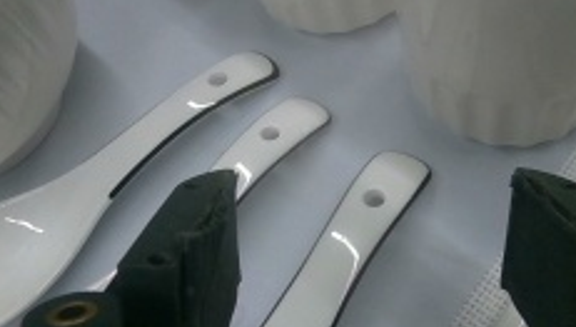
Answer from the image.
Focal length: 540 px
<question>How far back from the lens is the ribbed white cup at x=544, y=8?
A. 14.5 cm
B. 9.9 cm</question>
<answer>B</answer>
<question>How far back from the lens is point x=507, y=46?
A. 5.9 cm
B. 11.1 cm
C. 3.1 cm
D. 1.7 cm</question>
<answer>B</answer>
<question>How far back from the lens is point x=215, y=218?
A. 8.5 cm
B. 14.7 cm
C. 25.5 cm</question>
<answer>A</answer>
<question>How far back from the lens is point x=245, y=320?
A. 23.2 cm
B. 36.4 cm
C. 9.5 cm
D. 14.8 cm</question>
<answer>D</answer>
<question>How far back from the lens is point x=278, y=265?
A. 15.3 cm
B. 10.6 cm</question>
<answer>A</answer>
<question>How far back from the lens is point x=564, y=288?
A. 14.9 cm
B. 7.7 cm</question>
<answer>B</answer>
